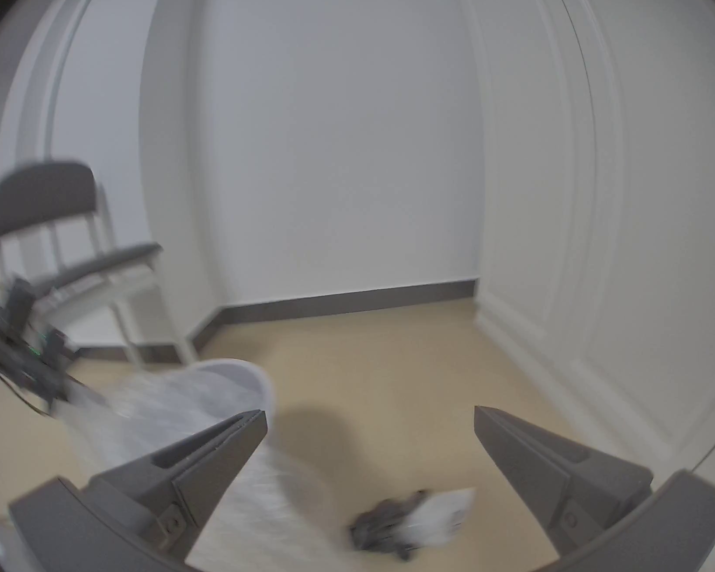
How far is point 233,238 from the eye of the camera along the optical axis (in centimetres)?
83.5

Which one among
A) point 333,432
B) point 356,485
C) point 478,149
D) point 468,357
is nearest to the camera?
point 356,485

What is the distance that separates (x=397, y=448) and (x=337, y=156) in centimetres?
90.1

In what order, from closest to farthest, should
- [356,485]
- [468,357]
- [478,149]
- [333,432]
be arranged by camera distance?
1. [356,485]
2. [333,432]
3. [468,357]
4. [478,149]

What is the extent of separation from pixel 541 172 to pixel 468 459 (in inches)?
25.52

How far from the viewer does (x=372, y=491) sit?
0.994 ft

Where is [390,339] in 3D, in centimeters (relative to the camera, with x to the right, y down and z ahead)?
(11.4, 18.6, 76.2)

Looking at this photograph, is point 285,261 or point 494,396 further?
point 285,261

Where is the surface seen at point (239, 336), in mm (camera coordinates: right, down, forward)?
(-488, 203, 856)

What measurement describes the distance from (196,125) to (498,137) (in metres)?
1.069

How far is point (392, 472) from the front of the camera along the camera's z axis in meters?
0.336

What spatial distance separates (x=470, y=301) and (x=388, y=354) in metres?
0.533

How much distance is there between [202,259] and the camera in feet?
2.639

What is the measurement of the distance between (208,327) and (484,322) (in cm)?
107.3

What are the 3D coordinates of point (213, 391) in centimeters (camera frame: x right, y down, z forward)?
(-24.6, 17.4, 32.1)

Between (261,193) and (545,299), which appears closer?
(545,299)

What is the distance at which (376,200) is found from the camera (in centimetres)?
83.4

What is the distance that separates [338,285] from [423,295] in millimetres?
376

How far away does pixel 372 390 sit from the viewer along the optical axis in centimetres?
54.8

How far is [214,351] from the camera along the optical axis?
0.757 meters

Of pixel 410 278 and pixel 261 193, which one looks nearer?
pixel 261 193

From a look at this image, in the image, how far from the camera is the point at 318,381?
59.4 cm

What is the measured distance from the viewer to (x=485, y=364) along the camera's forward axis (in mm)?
580
